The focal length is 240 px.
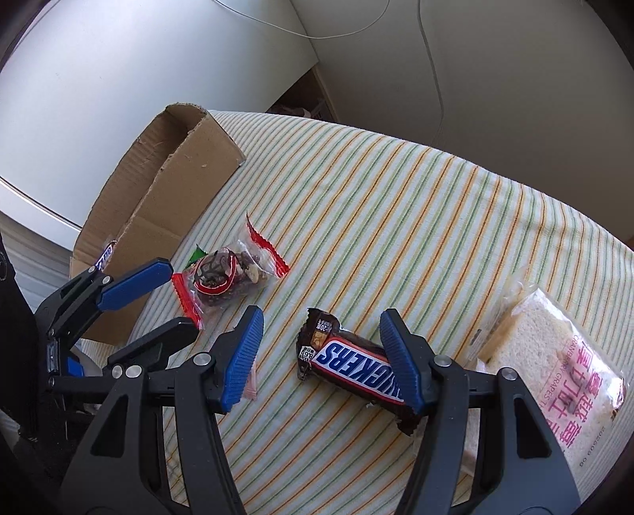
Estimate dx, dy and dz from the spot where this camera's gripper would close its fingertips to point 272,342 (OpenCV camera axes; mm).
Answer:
(-30, 20, 13)

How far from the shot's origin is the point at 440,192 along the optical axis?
5.40 inches

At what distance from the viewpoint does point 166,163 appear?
15.0cm

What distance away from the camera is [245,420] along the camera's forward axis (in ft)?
0.419

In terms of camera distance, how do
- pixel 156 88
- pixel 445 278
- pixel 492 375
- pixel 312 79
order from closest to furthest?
1. pixel 492 375
2. pixel 445 278
3. pixel 156 88
4. pixel 312 79

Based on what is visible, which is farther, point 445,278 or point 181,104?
point 181,104

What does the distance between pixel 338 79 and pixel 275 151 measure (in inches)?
18.77

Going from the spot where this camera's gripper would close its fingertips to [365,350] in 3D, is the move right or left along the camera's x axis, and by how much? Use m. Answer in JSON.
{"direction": "right", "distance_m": 0.021}

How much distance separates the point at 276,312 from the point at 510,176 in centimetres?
57.5

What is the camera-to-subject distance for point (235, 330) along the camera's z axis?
92 mm

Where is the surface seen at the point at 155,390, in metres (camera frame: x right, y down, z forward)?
(-0.055, 0.047, 0.058)

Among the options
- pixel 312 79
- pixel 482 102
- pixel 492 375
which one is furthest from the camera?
pixel 312 79

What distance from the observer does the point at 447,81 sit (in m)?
0.334

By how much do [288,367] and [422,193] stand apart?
0.442 feet

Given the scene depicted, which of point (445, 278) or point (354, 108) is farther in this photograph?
point (354, 108)

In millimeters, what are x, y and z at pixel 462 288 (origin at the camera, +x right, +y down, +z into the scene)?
(78, 21, 115)

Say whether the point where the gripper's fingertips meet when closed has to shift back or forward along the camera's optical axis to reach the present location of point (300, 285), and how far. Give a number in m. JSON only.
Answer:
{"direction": "forward", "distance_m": 0.020}

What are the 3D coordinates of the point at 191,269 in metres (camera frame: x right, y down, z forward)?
(-0.096, 0.015, 0.167)

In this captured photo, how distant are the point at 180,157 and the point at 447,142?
1.807 ft

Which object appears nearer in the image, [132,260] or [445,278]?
[445,278]

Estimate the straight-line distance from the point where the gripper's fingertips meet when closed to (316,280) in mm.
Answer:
25

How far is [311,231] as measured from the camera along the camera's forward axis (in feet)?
0.523

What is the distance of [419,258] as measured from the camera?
0.129 metres

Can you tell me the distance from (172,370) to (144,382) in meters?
0.013

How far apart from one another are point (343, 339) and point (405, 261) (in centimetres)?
5.5

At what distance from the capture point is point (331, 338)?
0.374ft

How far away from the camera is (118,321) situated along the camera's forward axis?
17.1 cm
